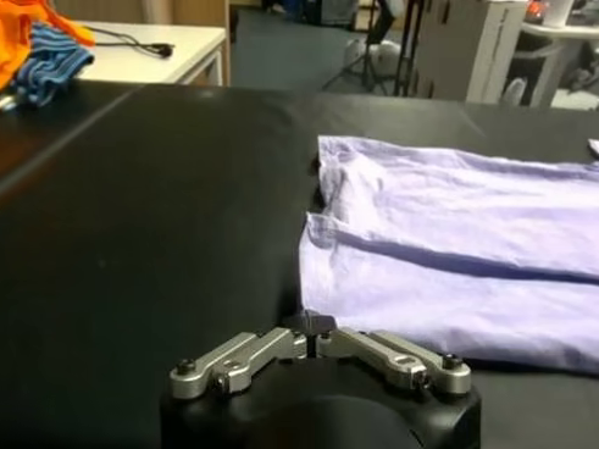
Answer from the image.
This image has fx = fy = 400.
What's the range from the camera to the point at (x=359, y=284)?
11.2in

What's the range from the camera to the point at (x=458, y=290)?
11.4in

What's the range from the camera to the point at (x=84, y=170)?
16.4in

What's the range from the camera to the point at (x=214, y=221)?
13.9in

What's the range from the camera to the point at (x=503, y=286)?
11.4in

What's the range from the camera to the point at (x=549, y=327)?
10.0in

